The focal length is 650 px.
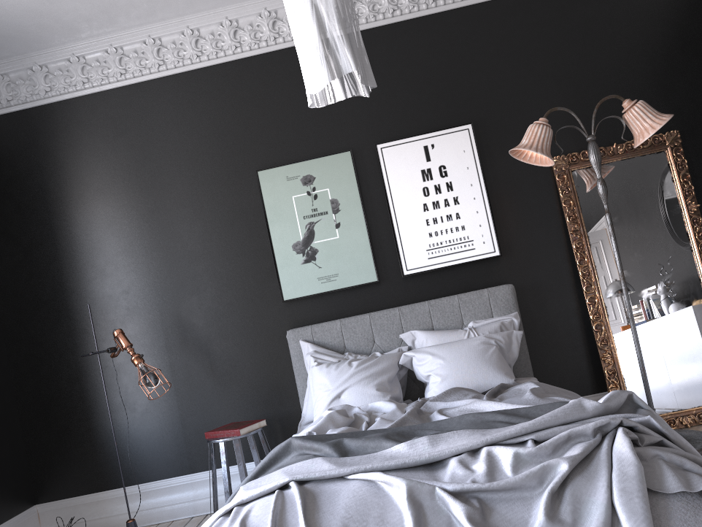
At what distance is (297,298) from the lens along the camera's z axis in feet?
16.8

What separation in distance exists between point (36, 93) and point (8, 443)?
282 cm

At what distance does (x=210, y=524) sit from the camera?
9.06 feet

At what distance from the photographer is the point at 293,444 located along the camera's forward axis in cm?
307

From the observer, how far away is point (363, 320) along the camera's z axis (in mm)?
4960

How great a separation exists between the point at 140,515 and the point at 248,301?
1913 millimetres

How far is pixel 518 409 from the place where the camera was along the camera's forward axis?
3.04 meters

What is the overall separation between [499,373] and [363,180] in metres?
1.89

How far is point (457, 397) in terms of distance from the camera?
12.6 ft

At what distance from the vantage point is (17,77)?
5386 millimetres

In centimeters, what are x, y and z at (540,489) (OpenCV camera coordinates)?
(70, 83, 236)

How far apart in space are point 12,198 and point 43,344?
1235mm

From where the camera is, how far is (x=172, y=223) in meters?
5.27

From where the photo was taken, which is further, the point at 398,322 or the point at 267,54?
the point at 267,54

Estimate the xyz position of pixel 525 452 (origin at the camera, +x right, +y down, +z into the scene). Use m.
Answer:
(0.68, 0.73, 2.48)

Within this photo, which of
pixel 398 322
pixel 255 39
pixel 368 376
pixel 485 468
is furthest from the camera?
pixel 255 39

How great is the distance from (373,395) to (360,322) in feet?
2.59

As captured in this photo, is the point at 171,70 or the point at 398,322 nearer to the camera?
the point at 398,322

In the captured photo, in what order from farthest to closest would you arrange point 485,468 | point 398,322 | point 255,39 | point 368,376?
point 255,39
point 398,322
point 368,376
point 485,468

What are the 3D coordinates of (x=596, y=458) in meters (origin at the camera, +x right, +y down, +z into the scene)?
(0.92, 0.73, 2.40)

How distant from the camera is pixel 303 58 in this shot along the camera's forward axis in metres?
1.48

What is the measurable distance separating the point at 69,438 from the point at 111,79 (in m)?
2.94

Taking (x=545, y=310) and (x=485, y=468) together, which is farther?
(x=545, y=310)
